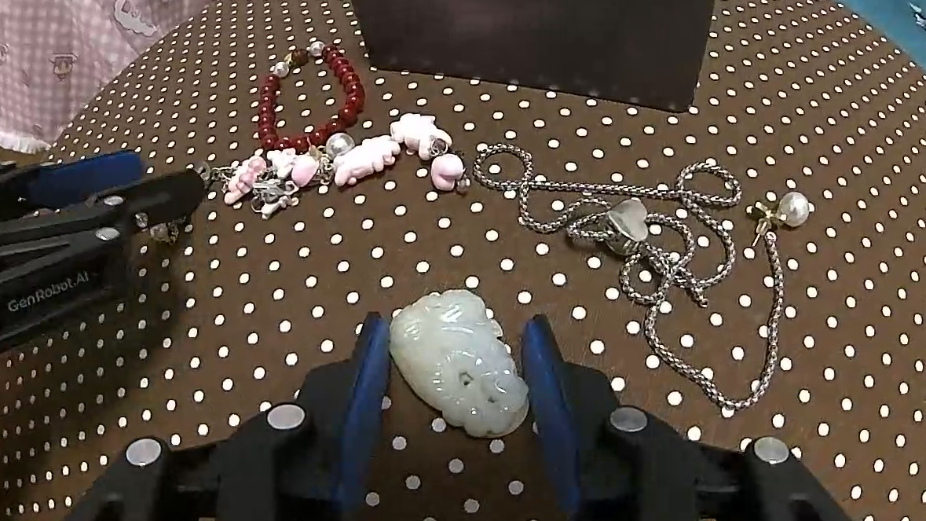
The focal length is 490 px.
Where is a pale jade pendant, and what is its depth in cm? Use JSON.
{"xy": [459, 370], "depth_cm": 11.6}
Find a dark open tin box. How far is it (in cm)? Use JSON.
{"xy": [533, 9], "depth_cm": 16.1}
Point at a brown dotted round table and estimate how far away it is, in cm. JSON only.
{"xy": [847, 402], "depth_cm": 9.7}
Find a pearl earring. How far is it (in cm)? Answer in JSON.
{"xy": [788, 210], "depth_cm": 13.2}
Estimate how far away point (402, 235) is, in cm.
15.7
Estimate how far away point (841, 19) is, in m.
0.20
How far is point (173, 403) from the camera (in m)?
0.13
